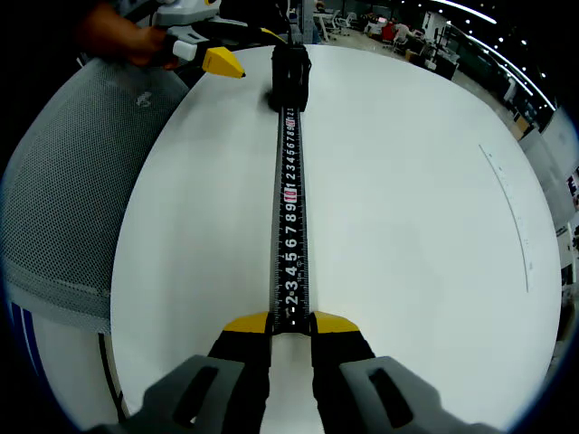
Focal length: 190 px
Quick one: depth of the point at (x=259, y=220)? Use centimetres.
I'd say 15.9 centimetres.
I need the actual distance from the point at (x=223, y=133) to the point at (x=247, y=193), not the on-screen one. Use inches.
Roughly 4.0 inches in a straight line.
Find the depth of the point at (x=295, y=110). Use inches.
The depth is 8.2 inches.
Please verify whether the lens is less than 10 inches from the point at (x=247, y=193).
yes
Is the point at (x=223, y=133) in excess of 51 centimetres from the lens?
no
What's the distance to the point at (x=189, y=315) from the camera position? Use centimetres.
Roughly 12.7 centimetres from the viewpoint.
